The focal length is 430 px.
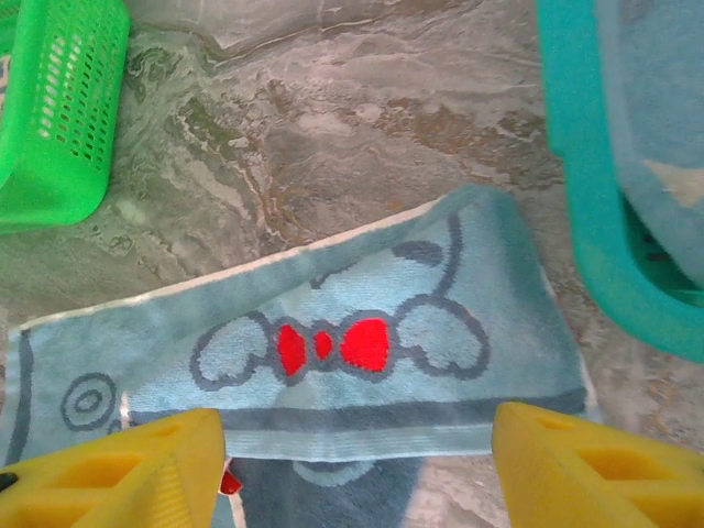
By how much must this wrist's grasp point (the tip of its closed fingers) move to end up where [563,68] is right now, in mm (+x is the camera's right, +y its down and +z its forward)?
(64, -96, 39)

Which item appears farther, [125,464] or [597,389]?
[597,389]

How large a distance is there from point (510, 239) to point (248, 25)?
25.0 centimetres

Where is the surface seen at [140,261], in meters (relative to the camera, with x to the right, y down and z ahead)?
(-0.151, -0.002, 0.302)

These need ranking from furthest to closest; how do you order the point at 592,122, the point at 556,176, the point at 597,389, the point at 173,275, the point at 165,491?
the point at 173,275 > the point at 556,176 > the point at 597,389 > the point at 592,122 > the point at 165,491

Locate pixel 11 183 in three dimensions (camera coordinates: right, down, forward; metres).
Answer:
(-0.192, -0.046, 0.239)

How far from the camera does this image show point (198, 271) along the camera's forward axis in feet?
0.934

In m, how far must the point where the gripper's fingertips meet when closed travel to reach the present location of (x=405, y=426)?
0.129

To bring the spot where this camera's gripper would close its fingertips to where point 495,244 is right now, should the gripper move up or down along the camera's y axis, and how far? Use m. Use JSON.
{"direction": "up", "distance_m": 0.046}

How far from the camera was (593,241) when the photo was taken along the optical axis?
0.392 ft

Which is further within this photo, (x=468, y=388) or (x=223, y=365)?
(x=223, y=365)

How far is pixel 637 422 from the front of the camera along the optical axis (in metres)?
0.194

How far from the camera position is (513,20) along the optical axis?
25.4 centimetres

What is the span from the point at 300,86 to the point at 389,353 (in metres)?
0.190

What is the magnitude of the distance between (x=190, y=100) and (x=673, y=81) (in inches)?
11.95

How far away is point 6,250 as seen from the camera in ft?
1.137

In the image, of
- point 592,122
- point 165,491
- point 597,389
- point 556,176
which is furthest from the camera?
point 556,176

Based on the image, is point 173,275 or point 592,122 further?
point 173,275

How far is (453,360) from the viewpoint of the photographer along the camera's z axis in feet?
0.694

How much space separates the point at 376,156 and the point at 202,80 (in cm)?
15.7

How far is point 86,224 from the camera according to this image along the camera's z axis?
0.325 m

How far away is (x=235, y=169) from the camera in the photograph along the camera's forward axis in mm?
293

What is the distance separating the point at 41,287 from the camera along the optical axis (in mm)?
326

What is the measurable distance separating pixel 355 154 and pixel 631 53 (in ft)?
0.514

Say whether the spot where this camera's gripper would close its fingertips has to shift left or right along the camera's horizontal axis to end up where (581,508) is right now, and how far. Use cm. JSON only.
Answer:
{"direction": "right", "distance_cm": 3.1}

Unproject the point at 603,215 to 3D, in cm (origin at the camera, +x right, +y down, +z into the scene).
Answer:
(7.0, -1.4, 12.0)

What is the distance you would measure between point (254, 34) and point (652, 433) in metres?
0.345
